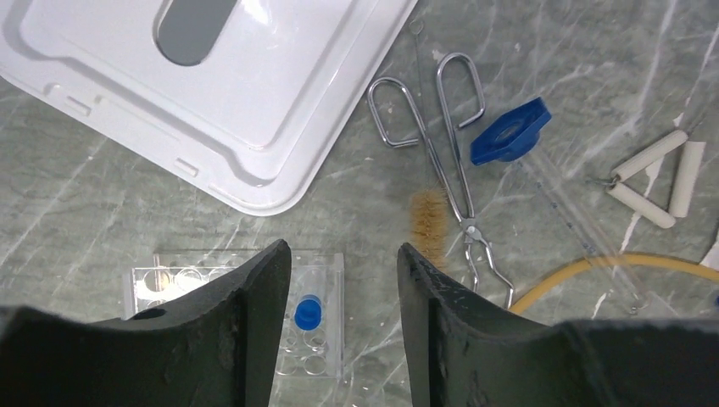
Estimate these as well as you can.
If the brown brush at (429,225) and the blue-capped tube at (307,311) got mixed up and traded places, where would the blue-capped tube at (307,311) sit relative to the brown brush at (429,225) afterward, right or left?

right

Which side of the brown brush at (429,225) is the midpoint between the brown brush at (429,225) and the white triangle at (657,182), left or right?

right

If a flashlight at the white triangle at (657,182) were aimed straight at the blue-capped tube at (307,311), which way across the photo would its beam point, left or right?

left

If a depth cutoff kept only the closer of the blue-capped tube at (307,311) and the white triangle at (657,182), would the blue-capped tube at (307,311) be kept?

yes

